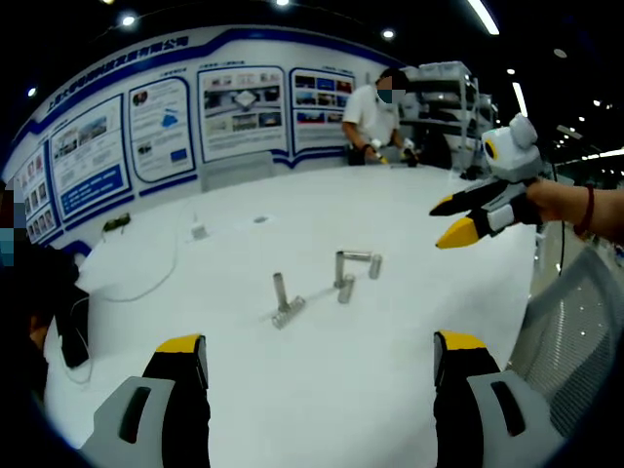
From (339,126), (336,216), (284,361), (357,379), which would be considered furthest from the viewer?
(339,126)

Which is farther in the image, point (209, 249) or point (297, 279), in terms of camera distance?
point (209, 249)

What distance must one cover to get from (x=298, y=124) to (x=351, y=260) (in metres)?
2.275

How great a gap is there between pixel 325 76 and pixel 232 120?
1.290 metres

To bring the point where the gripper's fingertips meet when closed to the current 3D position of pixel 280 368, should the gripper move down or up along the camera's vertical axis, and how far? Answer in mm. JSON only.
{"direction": "down", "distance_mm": 80}

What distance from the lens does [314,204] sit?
0.650 m

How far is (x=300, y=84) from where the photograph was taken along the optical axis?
1.920 m

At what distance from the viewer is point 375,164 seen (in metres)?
1.478

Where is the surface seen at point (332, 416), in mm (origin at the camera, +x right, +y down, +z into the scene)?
(15, 164, 138)

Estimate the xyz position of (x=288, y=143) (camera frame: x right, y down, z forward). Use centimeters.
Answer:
(-33.0, -110.1, 219.8)

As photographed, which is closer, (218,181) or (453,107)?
(218,181)

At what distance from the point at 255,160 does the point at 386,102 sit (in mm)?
1063

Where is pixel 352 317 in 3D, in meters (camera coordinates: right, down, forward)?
(0.046, 0.101, 0.252)

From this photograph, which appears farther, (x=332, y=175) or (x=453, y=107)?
(x=453, y=107)

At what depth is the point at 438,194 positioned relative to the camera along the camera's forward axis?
0.751 metres

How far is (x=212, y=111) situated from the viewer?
1.601 m

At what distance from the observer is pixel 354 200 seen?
673 millimetres

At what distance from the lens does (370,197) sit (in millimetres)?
708

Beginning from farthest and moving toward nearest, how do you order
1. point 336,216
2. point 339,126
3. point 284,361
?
point 339,126 → point 336,216 → point 284,361

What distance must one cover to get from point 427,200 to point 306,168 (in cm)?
200.7

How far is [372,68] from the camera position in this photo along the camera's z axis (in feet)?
7.351

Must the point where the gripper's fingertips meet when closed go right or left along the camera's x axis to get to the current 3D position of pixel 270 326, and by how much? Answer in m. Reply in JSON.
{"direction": "left", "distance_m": 0.062}

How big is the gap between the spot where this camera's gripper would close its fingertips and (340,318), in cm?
14.6

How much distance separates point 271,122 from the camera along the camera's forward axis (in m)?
1.985

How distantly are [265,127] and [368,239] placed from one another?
2.077 meters

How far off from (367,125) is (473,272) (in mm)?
1412

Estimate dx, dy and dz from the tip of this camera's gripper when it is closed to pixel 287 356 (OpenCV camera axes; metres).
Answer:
(-0.037, 0.073, 0.088)
